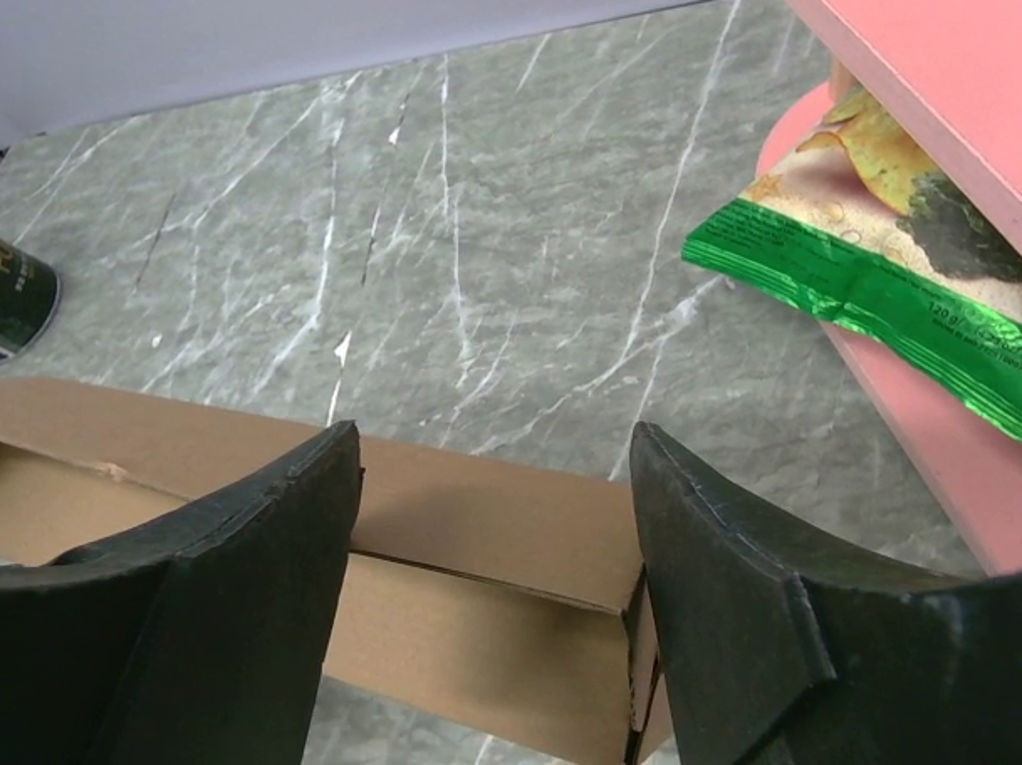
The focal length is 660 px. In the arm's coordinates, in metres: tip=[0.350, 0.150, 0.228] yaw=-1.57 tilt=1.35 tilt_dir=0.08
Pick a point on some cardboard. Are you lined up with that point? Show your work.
Cardboard: at (495, 609)
Spot straight below the gripper: (544, 487)
Error right in the image: about -0.013 m
Error up in the image: about -0.032 m
Image right, in the arm's axes = (cos(yaw), sin(yaw)) = (cos(-1.57), sin(-1.57)) = (0.001, -1.000)
Image up, in the arm's axes = (-sin(yaw), cos(yaw)) = (1.000, 0.001)
Move = error right * image right + error up * image up = -0.013 * (0.001, -1.000) + (-0.032) * (1.000, 0.001) = (-0.032, 0.013) m
Target = tip + move = (0.350, 0.150) + (-0.032, 0.013) = (0.318, 0.163) m
Distance to move = sqrt((-0.032)^2 + 0.013^2) = 0.035 m
Lined up (within 0.02 m)? 0.035 >= 0.02, so no
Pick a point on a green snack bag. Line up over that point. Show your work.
Green snack bag: at (853, 232)
Spot straight below the gripper: (544, 487)
Error right in the image: about 0.115 m
Error up in the image: about 0.131 m
Image right, in the arm's axes = (cos(yaw), sin(yaw)) = (cos(-1.57), sin(-1.57)) = (0.001, -1.000)
Image up, in the arm's axes = (-sin(yaw), cos(yaw)) = (1.000, 0.001)
Move = error right * image right + error up * image up = 0.115 * (0.001, -1.000) + 0.131 * (1.000, 0.001) = (0.131, -0.115) m
Target = tip + move = (0.350, 0.150) + (0.131, -0.115) = (0.481, 0.035) m
Distance to move = sqrt(0.131^2 + (-0.115)^2) = 0.174 m
Lined up before moving (within 0.02 m)? 0.174 >= 0.02, so no
